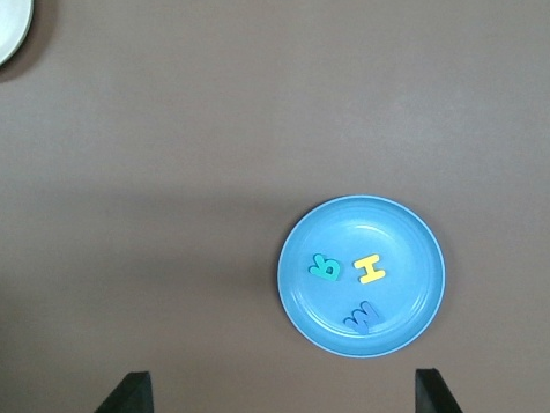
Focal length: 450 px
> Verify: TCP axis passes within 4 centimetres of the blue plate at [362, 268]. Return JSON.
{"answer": false}
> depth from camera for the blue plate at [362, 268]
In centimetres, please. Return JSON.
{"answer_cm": 54.6}
